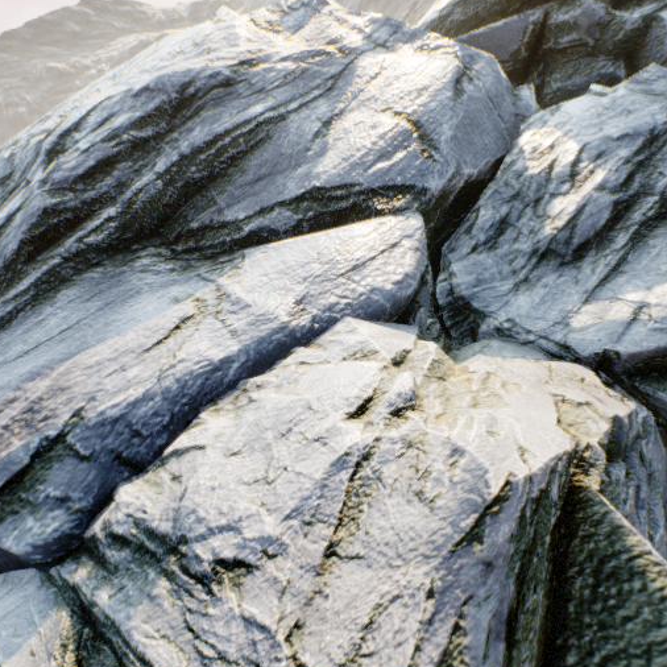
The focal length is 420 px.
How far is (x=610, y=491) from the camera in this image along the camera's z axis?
401 centimetres

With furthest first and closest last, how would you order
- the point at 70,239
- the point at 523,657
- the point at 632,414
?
the point at 70,239, the point at 632,414, the point at 523,657

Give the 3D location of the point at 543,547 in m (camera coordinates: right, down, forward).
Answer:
(1.39, 1.41, 2.84)

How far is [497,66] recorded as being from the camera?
371 inches

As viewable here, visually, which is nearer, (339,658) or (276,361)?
(339,658)

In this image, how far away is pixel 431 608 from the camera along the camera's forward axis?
2391 mm

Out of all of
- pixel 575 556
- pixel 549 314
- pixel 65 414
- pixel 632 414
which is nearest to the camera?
pixel 575 556

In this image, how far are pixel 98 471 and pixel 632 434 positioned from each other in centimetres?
616

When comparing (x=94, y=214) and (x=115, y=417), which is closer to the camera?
(x=115, y=417)

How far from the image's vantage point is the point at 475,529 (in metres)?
2.55

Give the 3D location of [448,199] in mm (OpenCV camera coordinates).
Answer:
(2040, -2377, 7421)

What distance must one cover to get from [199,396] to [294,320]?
1521mm

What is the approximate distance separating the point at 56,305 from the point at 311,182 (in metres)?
5.49

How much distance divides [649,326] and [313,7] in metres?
12.0

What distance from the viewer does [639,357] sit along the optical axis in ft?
18.3

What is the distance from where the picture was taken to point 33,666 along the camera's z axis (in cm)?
403

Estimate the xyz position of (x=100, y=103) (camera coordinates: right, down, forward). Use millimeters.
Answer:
(-5818, -5765, 10378)

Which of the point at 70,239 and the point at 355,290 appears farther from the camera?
the point at 70,239

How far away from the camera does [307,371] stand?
4.58m

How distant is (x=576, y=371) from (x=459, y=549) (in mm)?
3984

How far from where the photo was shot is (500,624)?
243 centimetres

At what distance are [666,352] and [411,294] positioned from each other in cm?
328

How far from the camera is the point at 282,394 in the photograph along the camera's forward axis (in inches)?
173
